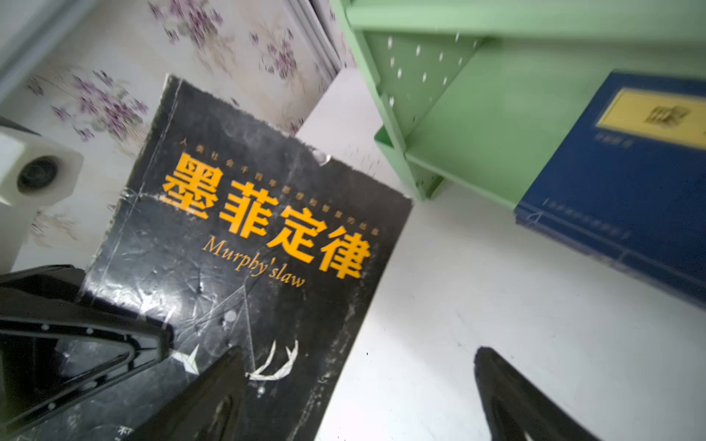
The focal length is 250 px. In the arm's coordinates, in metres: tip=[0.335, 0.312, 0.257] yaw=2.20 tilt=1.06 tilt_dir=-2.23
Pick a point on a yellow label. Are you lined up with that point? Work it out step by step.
Yellow label: pixel (643, 106)
Spot straight below the gripper: (451, 370)
Gap right in the picture: about 0.186 m
Gap up in the picture: about 0.159 m
Picture right, in the arm's axes = (cos(yaw), sin(yaw)) = (cos(2.20), sin(2.20)) = (-0.589, 0.808)
Picture up, in the arm's axes = (-sin(yaw), cos(yaw)) = (-0.808, -0.589)
Move = gap right * picture right + gap up * picture up = 0.186 * (-0.589, 0.808) + 0.159 * (-0.808, -0.589) = (-0.238, 0.057) m
New position = tip + move = (0.335, 0.312) + (-0.238, 0.057) = (0.097, 0.369) m
Distance to move = sqrt((-0.238)^2 + 0.057^2) = 0.245 m
Lined up (within 0.02 m)? 0.245 >= 0.02, so no
